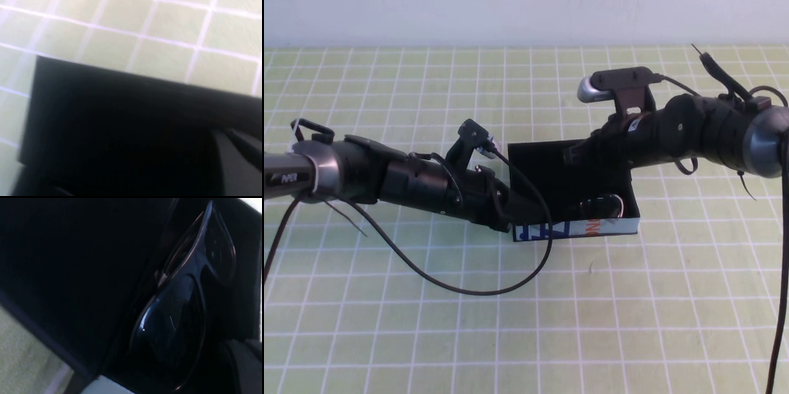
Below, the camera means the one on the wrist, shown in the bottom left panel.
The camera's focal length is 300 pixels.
Query: the depth at the point at column 245, row 351? (Unit: centimeters) Roughly is fine. Say it as you would aloud.
Result: ten centimetres
Query: How far into the scene is the point at column 31, row 357, counting from the camera? (Unit: centimeters) Roughly is fine. Say it as you would aloud.
Result: twelve centimetres
Query: What's the depth to the point at column 53, row 374? (Unit: centimeters) Roughly is fine. Say it as you would aloud.
Result: twelve centimetres
Query: Find the depth of the point at column 255, row 387. (Unit: centimeters) Roughly is fine. Say it as you would aloud.
Result: eight centimetres
